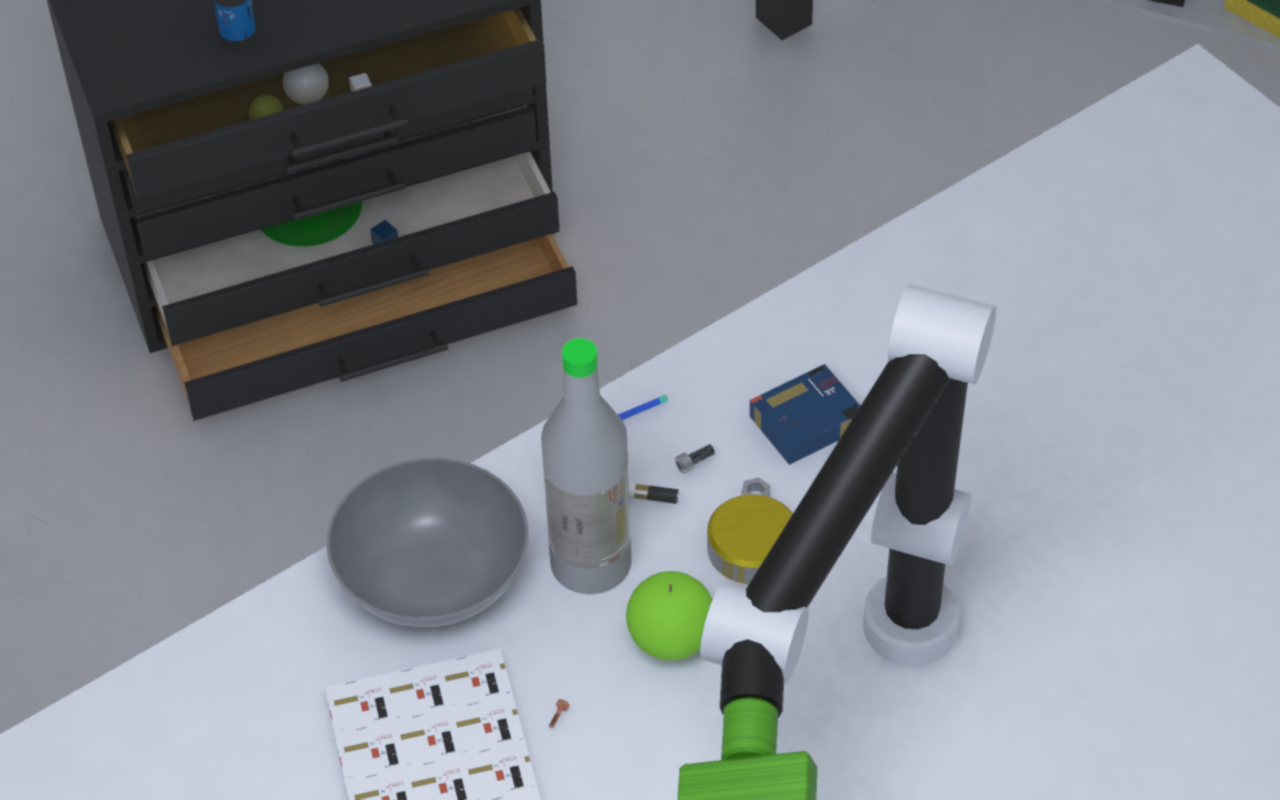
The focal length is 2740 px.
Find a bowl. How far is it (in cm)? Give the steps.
Pixel: (427, 541)
Edges: (327, 542), (527, 542)
Apparent size = 527 − 327 = 200 px
True size ≈ 18.4 cm
Distance from the camera = focal length × true size / apparent size = 2740 × 18.4 / 200 = 252.1 cm
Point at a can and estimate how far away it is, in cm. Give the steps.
Pixel: (744, 534)
Edges: (717, 569), (764, 495)
Apparent size = √((764 − 717)² + (569 − 495)²) = 88 px
True size ≈ 8.6 cm
Distance from the camera = focal length × true size / apparent size = 2740 × 8.6 / 88 = 267.8 cm
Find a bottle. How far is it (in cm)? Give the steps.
Pixel: (586, 480)
Edges: (543, 469), (627, 463)
Apparent size = √((627 − 543)² + (469 − 463)²) = 84 px
True size ≈ 7.4 cm
Distance from the camera = focal length × true size / apparent size = 2740 × 7.4 / 84 = 241.4 cm
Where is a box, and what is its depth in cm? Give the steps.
Pixel: (804, 413)
Edges: (765, 434), (849, 392)
Apparent size = √((849 − 765)² + (434 − 392)²) = 94 px
True size ≈ 9.4 cm
Distance from the camera = focal length × true size / apparent size = 2740 × 9.4 / 94 = 274.0 cm
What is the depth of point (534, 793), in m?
2.379
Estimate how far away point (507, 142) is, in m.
3.587
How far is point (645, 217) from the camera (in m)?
3.786
